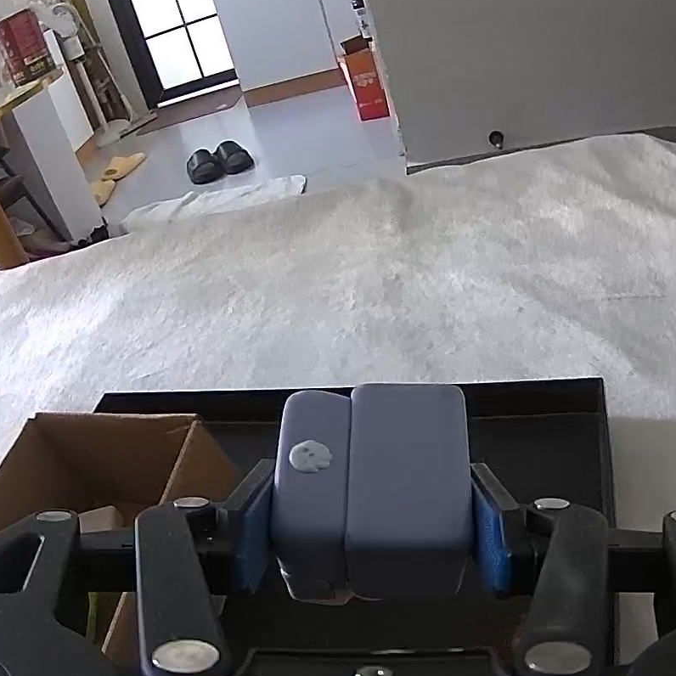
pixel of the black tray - (604, 435)
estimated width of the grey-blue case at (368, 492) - 2.3 centimetres.
